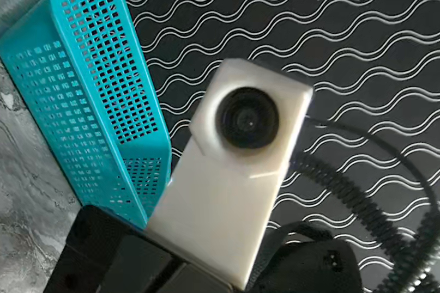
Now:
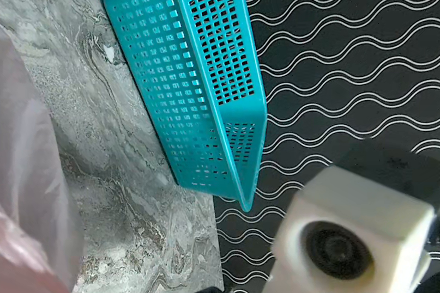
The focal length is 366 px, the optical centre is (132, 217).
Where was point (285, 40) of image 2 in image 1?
[180, 82]
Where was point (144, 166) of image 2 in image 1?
[53, 207]
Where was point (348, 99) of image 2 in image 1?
hidden
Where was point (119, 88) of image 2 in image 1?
[21, 133]
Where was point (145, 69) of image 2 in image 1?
[46, 114]
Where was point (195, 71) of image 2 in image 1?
[92, 116]
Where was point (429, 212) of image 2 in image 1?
moved
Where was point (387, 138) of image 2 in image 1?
hidden
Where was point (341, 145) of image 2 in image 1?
hidden
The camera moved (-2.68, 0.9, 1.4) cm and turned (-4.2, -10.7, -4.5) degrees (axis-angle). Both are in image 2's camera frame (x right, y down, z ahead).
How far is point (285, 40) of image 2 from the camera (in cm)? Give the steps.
In image 1: (180, 82)
Lens distortion: small, but non-square pixels can throw off triangulation
Depth by eye ~ 63.3 cm
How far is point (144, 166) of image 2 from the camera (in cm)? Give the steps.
In image 1: (53, 207)
Lens distortion: small
With the camera's turn undone = (53, 207) rotated by (4.2, 10.7, 4.5) degrees = (124, 177)
Disparity in x = 124 - 144 = -20 px
Pixels from centre = 124 - 132 = -8 px
Depth = (focal length * move right - pixels from centre * move ahead) / disparity = (366 * (-2.68) - (-8) * 1.4) / (-20) = (-980.88 - (-11.2)) / (-20) = -969.68 / (-20) = 48.5 cm
